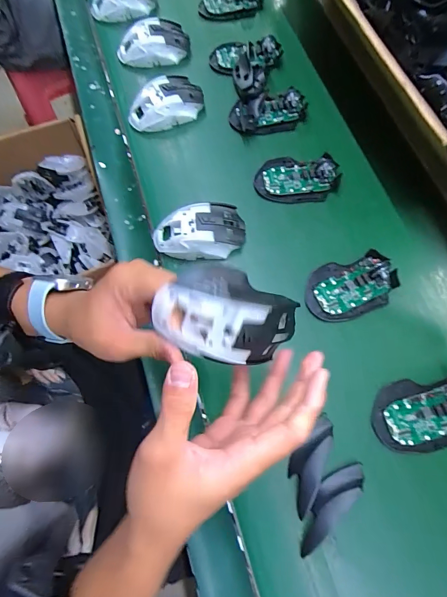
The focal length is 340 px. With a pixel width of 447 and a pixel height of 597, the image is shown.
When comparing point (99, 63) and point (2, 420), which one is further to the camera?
point (99, 63)

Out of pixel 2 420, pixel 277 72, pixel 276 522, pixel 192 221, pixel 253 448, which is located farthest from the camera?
pixel 277 72

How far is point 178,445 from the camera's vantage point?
0.695ft

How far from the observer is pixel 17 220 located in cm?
74.6

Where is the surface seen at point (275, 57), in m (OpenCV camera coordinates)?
(0.083, -0.387, 0.548)

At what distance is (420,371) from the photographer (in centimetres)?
41.0

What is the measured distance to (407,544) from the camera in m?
0.350

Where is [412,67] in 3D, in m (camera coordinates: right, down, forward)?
(0.248, -0.303, 0.450)

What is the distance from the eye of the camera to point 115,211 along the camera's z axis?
0.459 metres

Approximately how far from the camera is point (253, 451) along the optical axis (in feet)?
0.730

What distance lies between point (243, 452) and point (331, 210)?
356 mm

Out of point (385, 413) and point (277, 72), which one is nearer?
point (385, 413)

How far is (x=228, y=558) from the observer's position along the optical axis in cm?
33.8

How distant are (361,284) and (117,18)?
0.601 metres

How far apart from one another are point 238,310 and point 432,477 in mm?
314

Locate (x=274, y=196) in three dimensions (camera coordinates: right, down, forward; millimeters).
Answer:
(70, -139, 466)

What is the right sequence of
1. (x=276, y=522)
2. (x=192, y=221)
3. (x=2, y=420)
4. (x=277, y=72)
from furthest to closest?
(x=277, y=72) → (x=192, y=221) → (x=276, y=522) → (x=2, y=420)

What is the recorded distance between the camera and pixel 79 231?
2.404ft

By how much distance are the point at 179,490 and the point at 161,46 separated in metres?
0.596

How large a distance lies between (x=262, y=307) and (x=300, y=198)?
27.5 centimetres

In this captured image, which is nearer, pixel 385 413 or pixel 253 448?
pixel 253 448

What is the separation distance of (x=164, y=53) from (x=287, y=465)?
0.599 metres

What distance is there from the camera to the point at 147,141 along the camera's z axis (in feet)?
1.651
